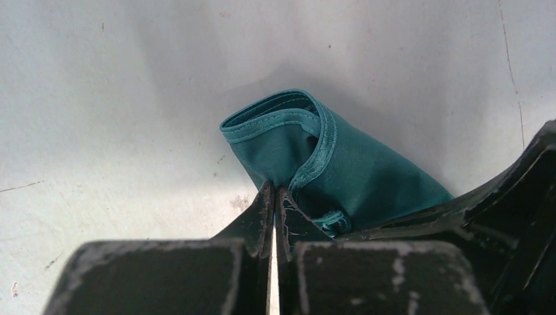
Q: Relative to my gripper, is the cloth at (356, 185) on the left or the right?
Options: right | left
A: right
